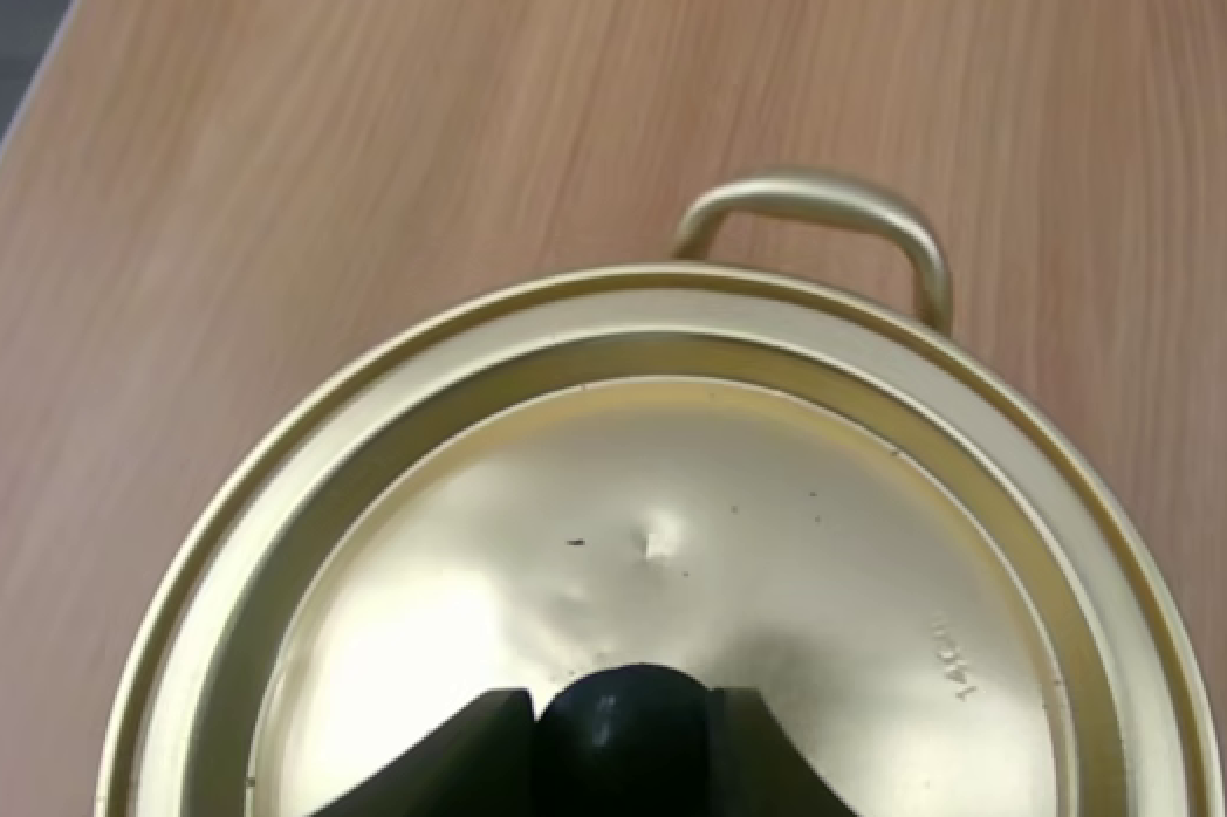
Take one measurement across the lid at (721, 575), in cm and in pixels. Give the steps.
True size ≈ 15.8 cm
Endpoints: (211, 505), (1186, 639)
Size in pixels = √((1186 - 211)² + (639 - 505)²) = 984 px
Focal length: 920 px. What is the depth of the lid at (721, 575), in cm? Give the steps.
Depth = focal length · true size / size in pixels = 920 · 15.8 / 984 = 14.8 cm
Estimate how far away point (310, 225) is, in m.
0.262
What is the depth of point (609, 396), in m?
0.160
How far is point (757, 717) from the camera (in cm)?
11.1
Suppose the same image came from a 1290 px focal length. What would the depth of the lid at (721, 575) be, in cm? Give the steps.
Depth = focal length · true size / size in pixels = 1290 · 15.8 / 984 = 20.7 cm
